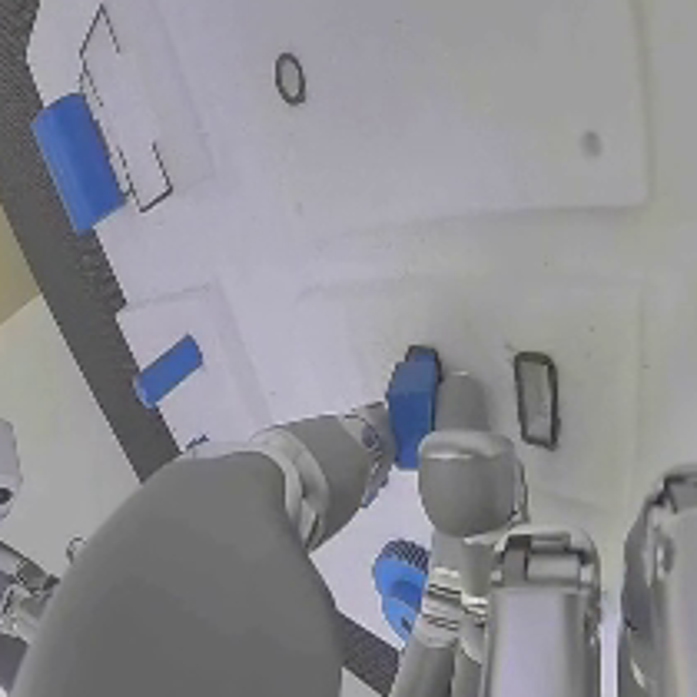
Prompt: The spot at (x=74, y=482) is how far from the camera? Roughly is fine.
Response: 1.39 m.

Prompt: Do you think the spot at (x=124, y=97) or the spot at (x=678, y=439) is closer to the camera?
Response: The spot at (x=678, y=439).

Prompt: I want to know how far the spot at (x=217, y=104) is from the camera. Roughly is fine.
Response: 0.16 m.

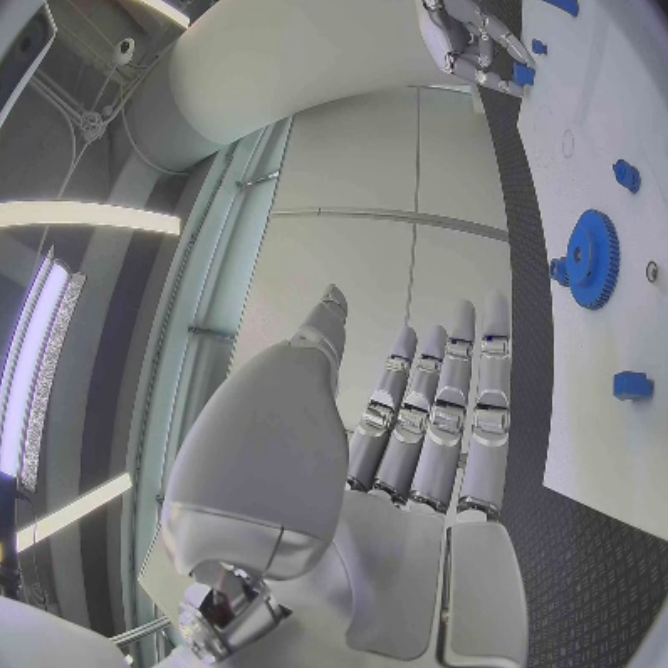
Prompt: The spot at (x=286, y=235) is how far from the camera? Roughly is fine.
Response: 1.10 m.

Prompt: Do you think the spot at (x=413, y=271) or the spot at (x=277, y=267) is closer to the camera?
Response: The spot at (x=413, y=271).

Prompt: I want to know how far the spot at (x=400, y=245) is from the camera. Roughly is fine.
Response: 0.90 m.

